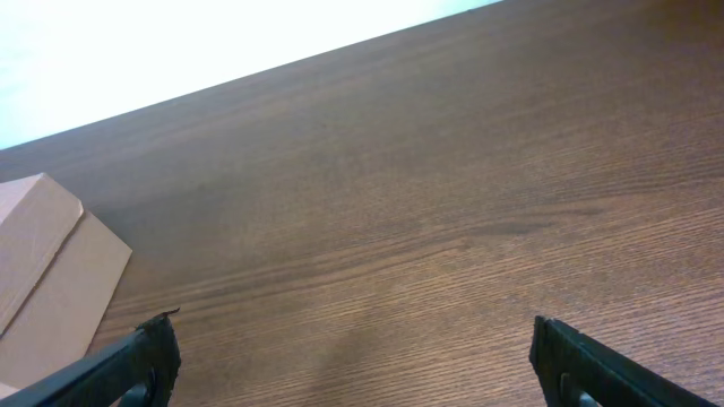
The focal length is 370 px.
- Distance of the point at (354, 326) from the lens (m)? Roughly is fine.
- The point at (354, 326) sits about 0.24 meters away.
- How far is the point at (689, 312) from where the picture was taken (m)? Roughly is fine.
- About 0.20 meters from the camera.
- From where this photo was taken, how far away is the point at (615, 270) (m)? Roughly is fine.
- 0.23 meters, roughly.
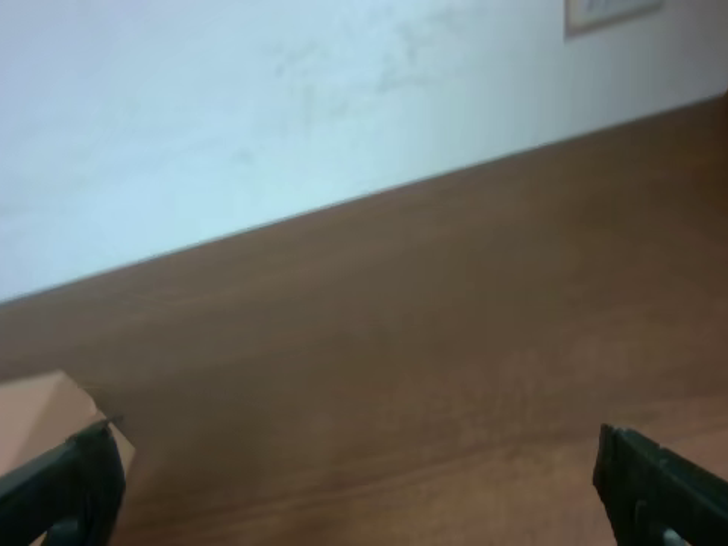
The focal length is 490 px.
- Distance of the point at (161, 317) from the lens (m)? Roughly is fine.
- The point at (161, 317) sits about 0.55 meters away.
- How far is the point at (387, 379) from where the picture was taken (m)? Roughly is fine.
- About 0.40 meters from the camera.
- From where this photo was taken, how far away is the point at (619, 181) (m)? Roughly is fine.
- 0.54 meters, roughly.
